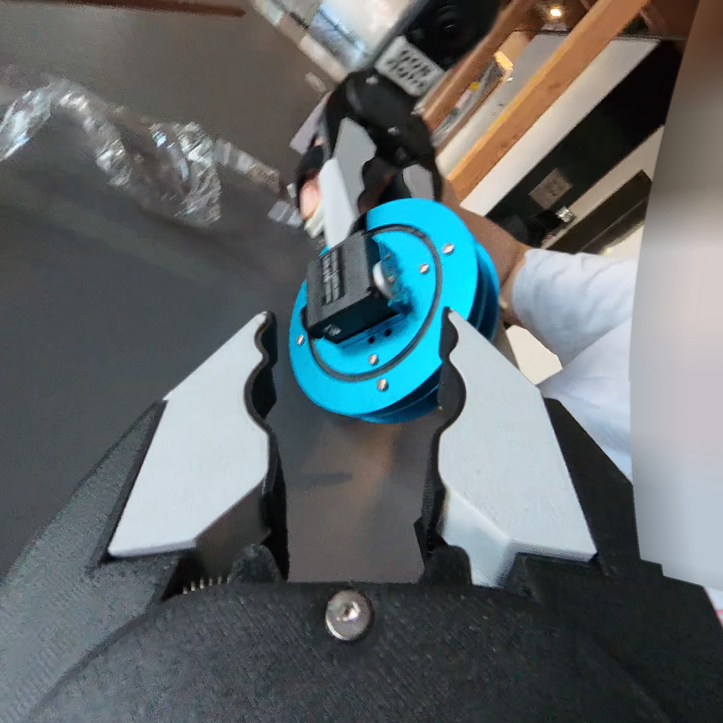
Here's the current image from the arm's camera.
(1) Camera distance of the spot at pixel (563, 483)? Answer in centimeters. A rough figure will do. Leave out the unit.
Solution: 7
(2) At what distance from the camera does the spot at pixel (76, 7) appear? Answer in centimeters. A rough figure will do. Leave out the unit.
Solution: 33
(3) ok so the spot at pixel (608, 23) and the spot at pixel (540, 294), which one is further away from the camera in this shot
Solution: spot at pixel (608, 23)
(4) Depth check: which is nearer the camera, the spot at pixel (41, 294) or the spot at pixel (96, 265)?
Solution: spot at pixel (41, 294)
(5) I want to know how far the spot at pixel (350, 542) is from the camera. Answer in centimeters. A rough figure will do. Leave out the unit.
Solution: 19
